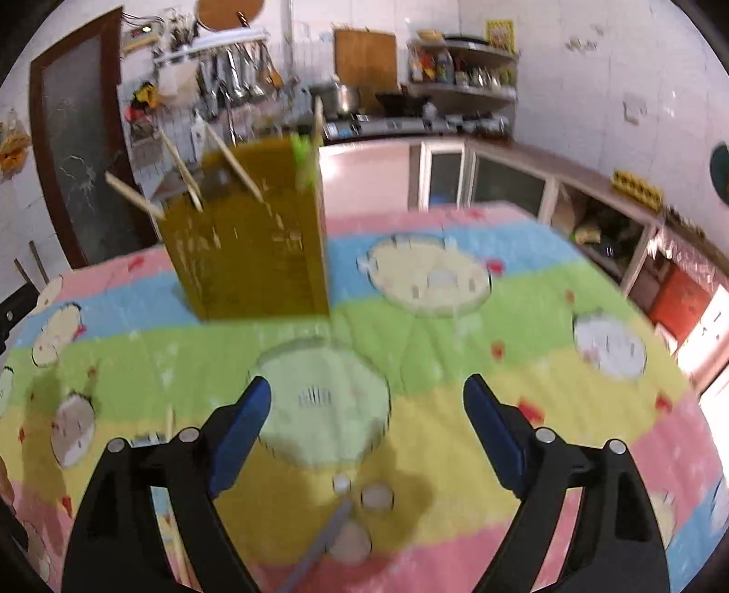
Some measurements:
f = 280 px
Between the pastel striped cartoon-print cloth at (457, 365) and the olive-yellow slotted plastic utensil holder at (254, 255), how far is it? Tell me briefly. 19.8 cm or so.
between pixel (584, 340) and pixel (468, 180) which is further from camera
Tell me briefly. Pixel (468, 180).
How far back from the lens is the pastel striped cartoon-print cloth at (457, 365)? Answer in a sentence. That's 22.3 cm.
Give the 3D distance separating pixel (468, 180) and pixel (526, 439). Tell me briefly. roughly 164.7 cm
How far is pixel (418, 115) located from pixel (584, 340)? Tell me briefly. About 149.1 cm apart.
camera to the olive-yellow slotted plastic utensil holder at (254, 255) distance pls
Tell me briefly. Maybe 23.5 cm.
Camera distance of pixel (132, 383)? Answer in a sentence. The camera is 20.8 cm from pixel (132, 383).
